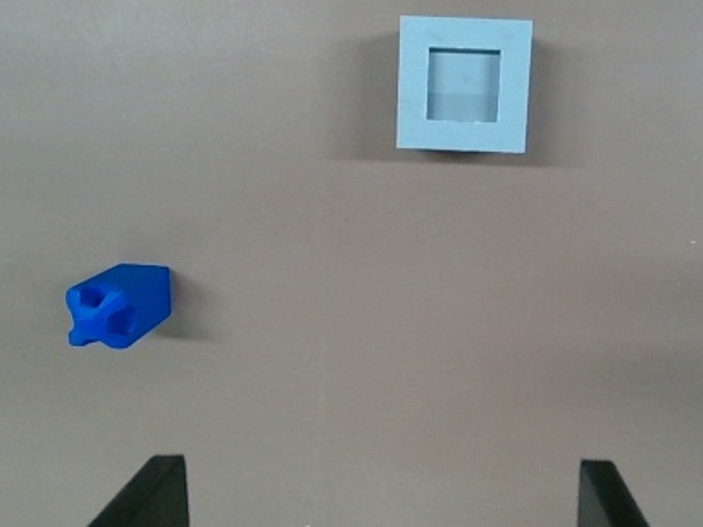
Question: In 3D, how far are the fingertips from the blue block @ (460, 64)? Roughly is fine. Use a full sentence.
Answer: The blue block @ (460, 64) is located 35 centimeters from the end effector's fingertips.

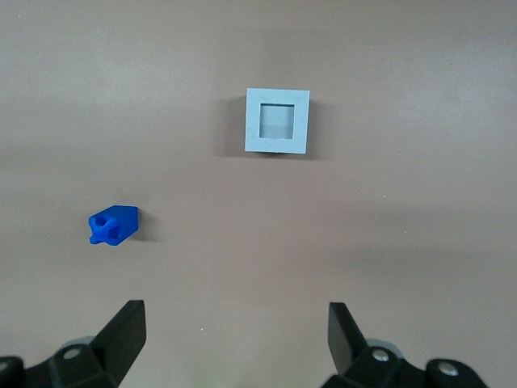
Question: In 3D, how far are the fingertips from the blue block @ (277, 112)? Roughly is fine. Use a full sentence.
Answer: The blue block @ (277, 112) is located 35 centimeters from the end effector's fingertips.

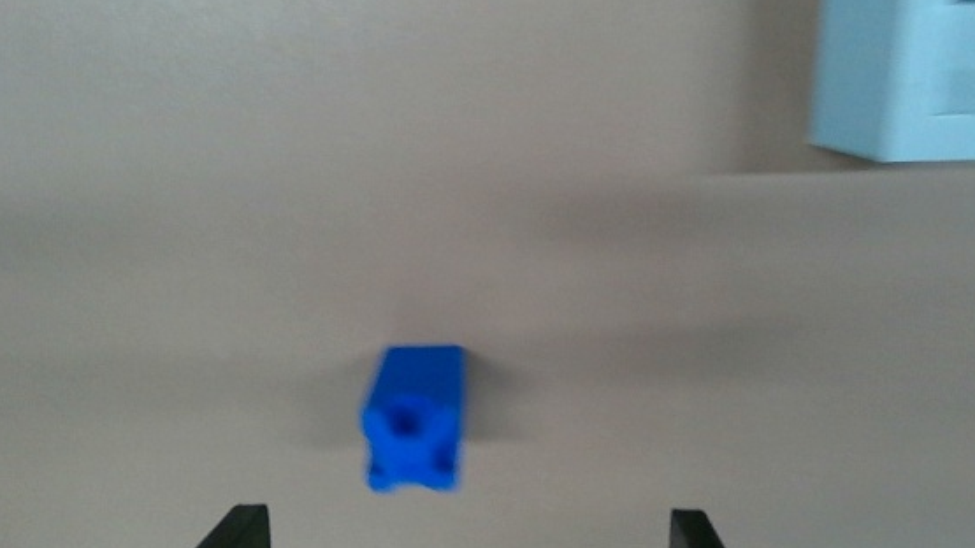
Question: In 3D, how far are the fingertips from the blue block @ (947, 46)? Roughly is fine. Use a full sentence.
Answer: The blue block @ (947, 46) is located 29 centimeters from the end effector's fingertips.

